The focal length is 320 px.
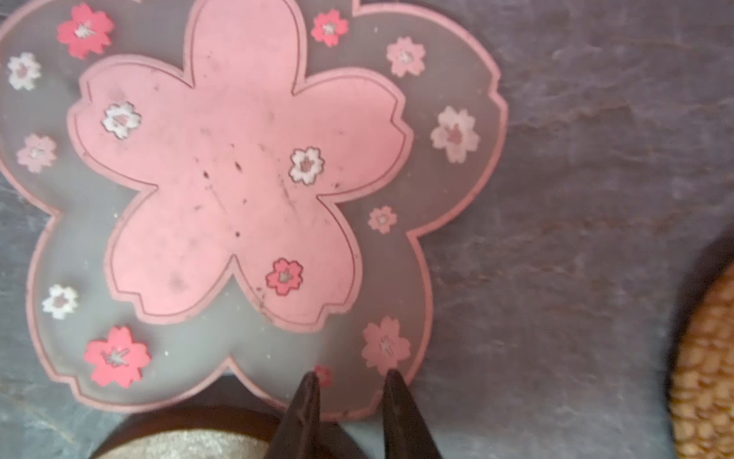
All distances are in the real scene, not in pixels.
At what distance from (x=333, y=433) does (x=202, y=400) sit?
0.135 feet

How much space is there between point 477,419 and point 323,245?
0.070 m

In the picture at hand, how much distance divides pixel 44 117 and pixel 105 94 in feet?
0.065

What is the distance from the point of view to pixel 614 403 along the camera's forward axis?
109mm

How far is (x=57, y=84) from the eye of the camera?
0.090 metres

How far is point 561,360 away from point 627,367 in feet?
0.070

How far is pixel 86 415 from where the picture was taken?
0.317 feet

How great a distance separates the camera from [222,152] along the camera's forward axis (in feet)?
0.308

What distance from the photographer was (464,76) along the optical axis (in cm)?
10.0

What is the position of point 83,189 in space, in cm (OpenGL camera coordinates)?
(-8.6, 1.1, -9.2)

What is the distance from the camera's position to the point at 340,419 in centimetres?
10.3

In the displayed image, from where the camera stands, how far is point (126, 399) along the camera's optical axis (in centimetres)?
9.6

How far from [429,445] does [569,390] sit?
0.062 meters

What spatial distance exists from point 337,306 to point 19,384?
100mm

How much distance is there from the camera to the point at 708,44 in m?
0.106

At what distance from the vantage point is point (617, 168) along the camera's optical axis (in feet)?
0.348

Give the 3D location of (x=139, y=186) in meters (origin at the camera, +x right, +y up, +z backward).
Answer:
(-0.068, 0.012, -0.092)

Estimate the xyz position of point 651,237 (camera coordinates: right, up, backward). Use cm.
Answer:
(8.9, -0.2, -10.8)
